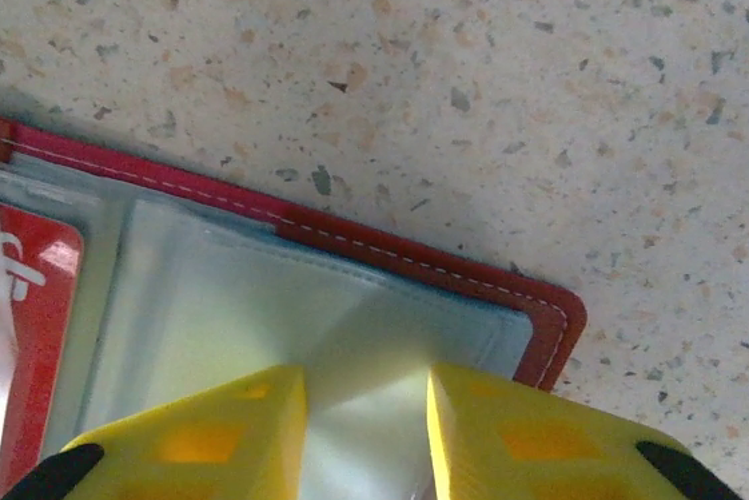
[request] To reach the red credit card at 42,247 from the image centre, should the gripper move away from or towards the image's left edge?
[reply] towards
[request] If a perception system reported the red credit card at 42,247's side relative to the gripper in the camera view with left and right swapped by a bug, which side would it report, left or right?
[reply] right
